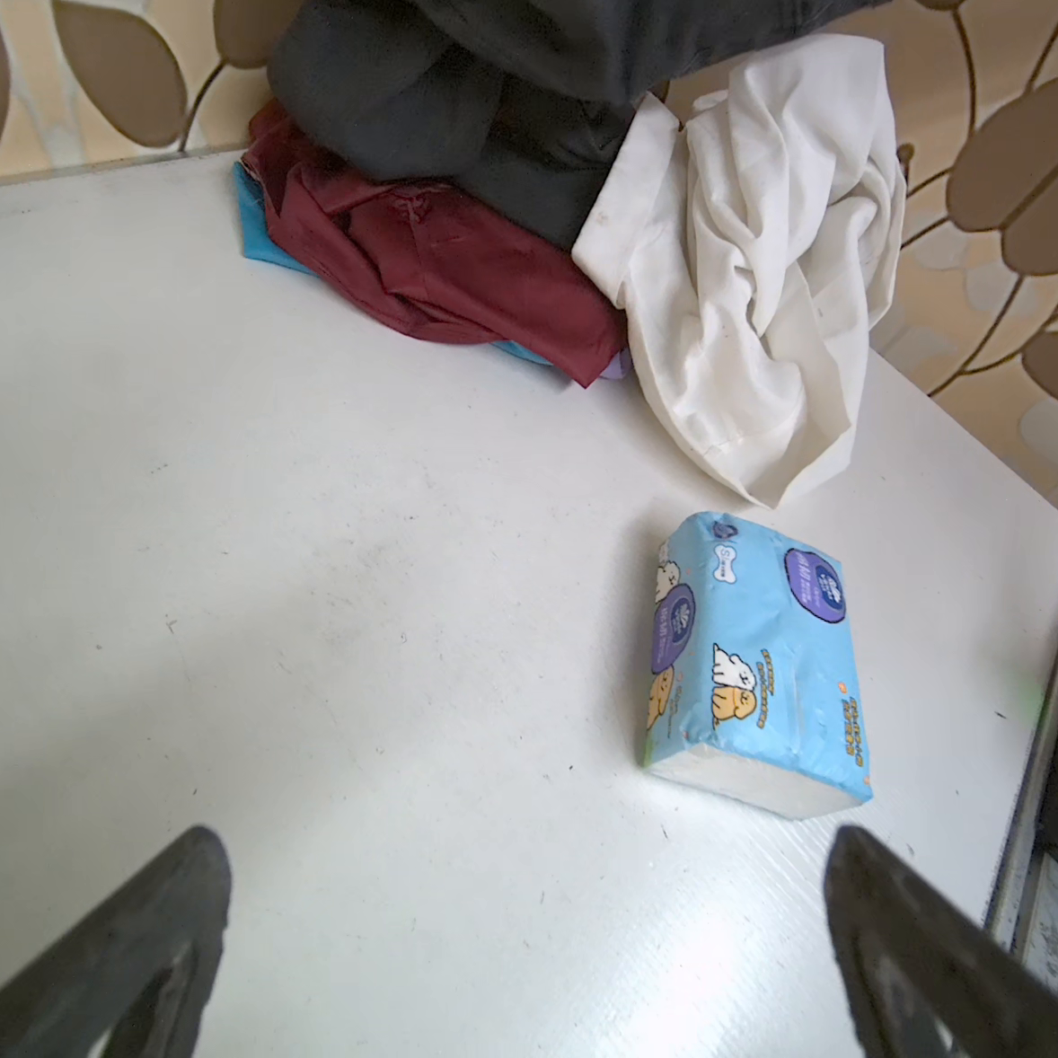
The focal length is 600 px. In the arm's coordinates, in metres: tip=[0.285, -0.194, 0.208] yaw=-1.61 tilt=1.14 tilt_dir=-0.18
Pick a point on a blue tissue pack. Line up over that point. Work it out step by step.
Blue tissue pack: pixel (756, 730)
Spot straight below the gripper: (383, 952)
Error right in the picture ≈ 0.154 m
Error up in the picture ≈ 0.079 m
Picture right, in the arm's axes = (cos(yaw), sin(yaw)) = (cos(-1.61), sin(-1.61)) = (-0.039, -0.999)
Picture up, in the arm's axes = (-sin(yaw), cos(yaw)) = (0.999, -0.039)
Move = error right × picture right + error up × picture up = 0.154 × (-0.039, -0.999) + 0.079 × (0.999, -0.039) = (0.073, -0.157) m
Target = tip + move = (0.285, -0.194) + (0.073, -0.157) = (0.358, -0.351) m
Length of the move = √(0.073² + (-0.157)²) = 0.173 m
Lined up already (within 0.02 m)? 0.173 ≥ 0.02, so no
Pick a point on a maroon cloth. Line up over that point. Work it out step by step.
Maroon cloth: pixel (433, 262)
Spot straight below the gripper: (383, 952)
Error right in the picture ≈ -0.023 m, ignoring height (the point only appears right of the landing spot because of the viewpoint)
Error up in the picture ≈ 0.398 m
Picture right, in the arm's axes = (cos(yaw), sin(yaw)) = (cos(-1.61), sin(-1.61)) = (-0.039, -0.999)
Picture up, in the arm's axes = (-sin(yaw), cos(yaw)) = (0.999, -0.039)
Move = error right × picture right + error up × picture up = -0.023 × (-0.039, -0.999) + 0.398 × (0.999, -0.039) = (0.398, 0.007) m
Target = tip + move = (0.285, -0.194) + (0.398, 0.007) = (0.683, -0.187) m
Length of the move = √(0.398² + 0.007²) = 0.398 m
Lined up already (within 0.02 m)? 0.398 ≥ 0.02, so no
